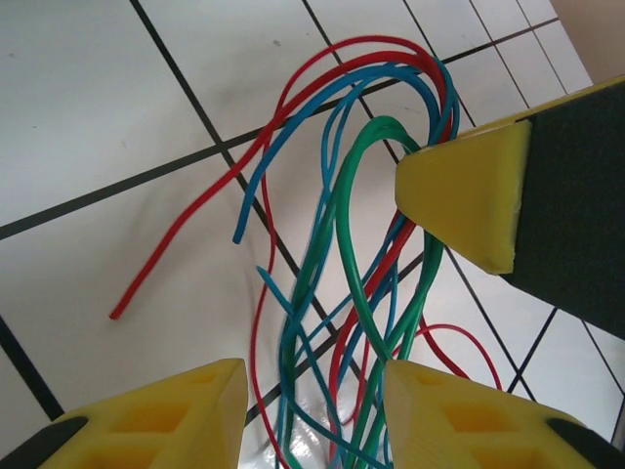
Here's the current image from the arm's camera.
Point (200, 278): more than 6 cm from the lens or not?
yes
how far between point (457, 415) and point (586, 416)
Measure in centimetres.
distance from point (457, 415) to point (586, 416) is roughly 27.4 cm
So which is further, point (155, 286) or point (457, 415)?
Seen from the camera, of point (155, 286) and point (457, 415) the further one is point (155, 286).
